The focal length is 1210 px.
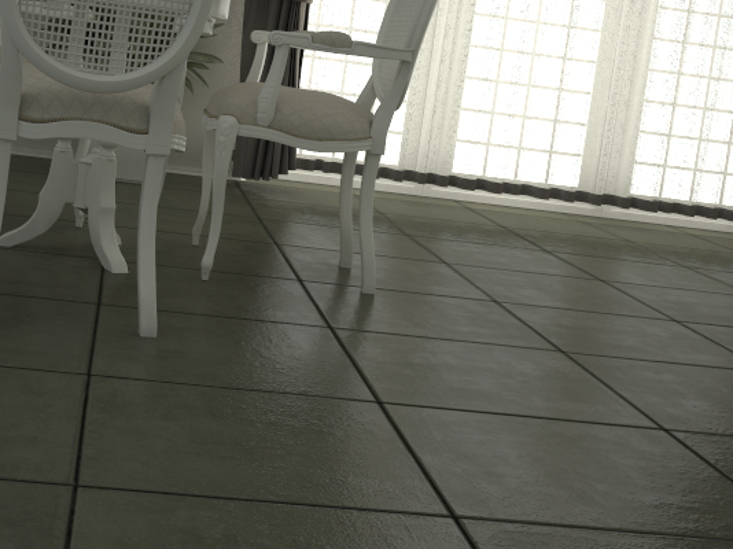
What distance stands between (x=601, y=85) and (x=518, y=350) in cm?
341

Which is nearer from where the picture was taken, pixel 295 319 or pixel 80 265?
pixel 295 319

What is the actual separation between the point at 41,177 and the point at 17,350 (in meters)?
2.76

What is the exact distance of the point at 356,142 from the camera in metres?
3.50

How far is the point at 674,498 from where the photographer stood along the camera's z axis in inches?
87.1

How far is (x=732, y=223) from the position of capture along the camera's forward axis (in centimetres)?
685

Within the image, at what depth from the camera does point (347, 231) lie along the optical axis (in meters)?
3.96

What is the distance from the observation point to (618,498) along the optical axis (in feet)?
7.10

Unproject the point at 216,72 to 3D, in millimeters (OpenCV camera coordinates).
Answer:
(-741, -997, 5902)

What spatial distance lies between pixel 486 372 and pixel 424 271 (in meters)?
1.29

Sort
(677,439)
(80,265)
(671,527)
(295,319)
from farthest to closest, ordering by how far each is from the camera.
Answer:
(80,265) > (295,319) > (677,439) > (671,527)

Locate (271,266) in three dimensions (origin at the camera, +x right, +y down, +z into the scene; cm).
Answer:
(-30, -2, 382)

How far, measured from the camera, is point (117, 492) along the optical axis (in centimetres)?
183

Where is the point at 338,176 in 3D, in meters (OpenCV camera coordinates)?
(-0.15, -0.52, 6.38)

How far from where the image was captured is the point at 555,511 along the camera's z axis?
2054 mm

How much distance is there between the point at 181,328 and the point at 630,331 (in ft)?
4.70

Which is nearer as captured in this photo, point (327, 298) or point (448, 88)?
point (327, 298)

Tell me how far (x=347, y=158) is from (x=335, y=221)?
1.16 m

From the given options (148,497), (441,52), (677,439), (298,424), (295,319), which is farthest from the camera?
(441,52)

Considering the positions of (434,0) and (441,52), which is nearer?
(434,0)

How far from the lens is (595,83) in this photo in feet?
20.5

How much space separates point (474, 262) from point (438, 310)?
3.27 ft

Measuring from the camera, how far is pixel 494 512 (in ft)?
6.58
